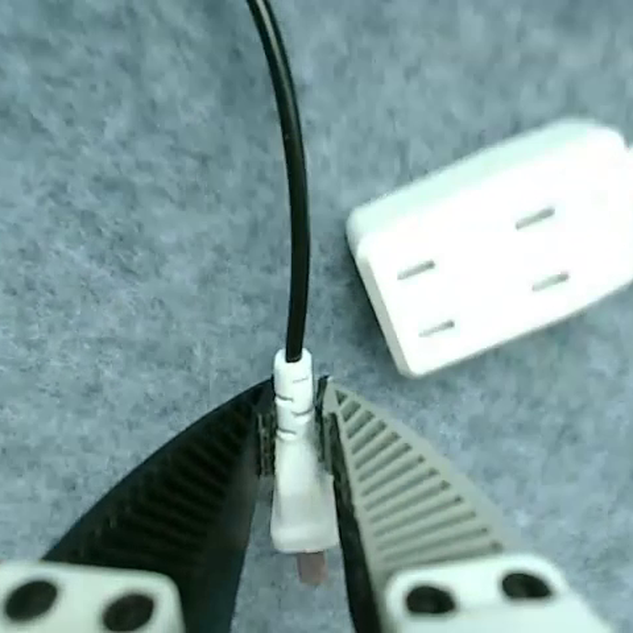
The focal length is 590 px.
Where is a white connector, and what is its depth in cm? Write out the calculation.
Location: (504, 243)
Opposite edges: (482, 152), (551, 323)
Apparent size = √((551 - 482)² + (323 - 152)²) = 184 px
Physical size ≈ 3.5 cm
Distance from the camera = focal length × physical size / apparent size = 590 × 3.5 / 184 = 11.2 cm
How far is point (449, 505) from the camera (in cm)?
9.2
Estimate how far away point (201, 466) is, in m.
0.103
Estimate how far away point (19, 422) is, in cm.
14.0
